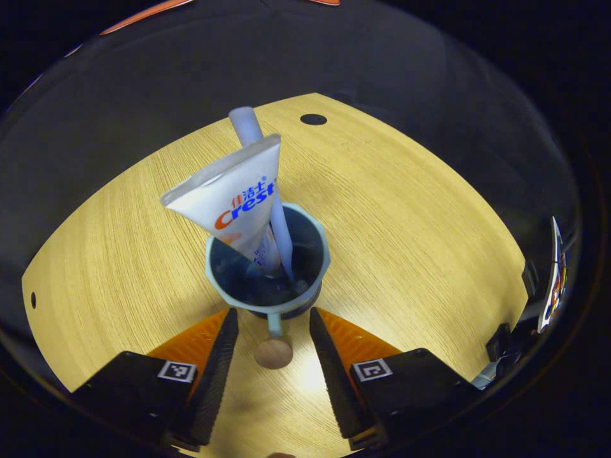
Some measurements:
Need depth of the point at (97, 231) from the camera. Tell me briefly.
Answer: About 25.8 centimeters from the camera.
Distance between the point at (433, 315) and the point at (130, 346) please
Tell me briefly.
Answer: Roughly 47.1 centimeters.
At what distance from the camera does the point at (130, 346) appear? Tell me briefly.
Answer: Roughly 17.7 centimeters.
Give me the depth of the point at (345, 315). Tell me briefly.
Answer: 23.1 centimeters or so.
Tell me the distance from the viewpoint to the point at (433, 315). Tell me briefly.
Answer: Roughly 23.2 centimeters from the viewpoint.
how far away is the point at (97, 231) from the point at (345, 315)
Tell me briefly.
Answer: That's roughly 50.1 centimeters.
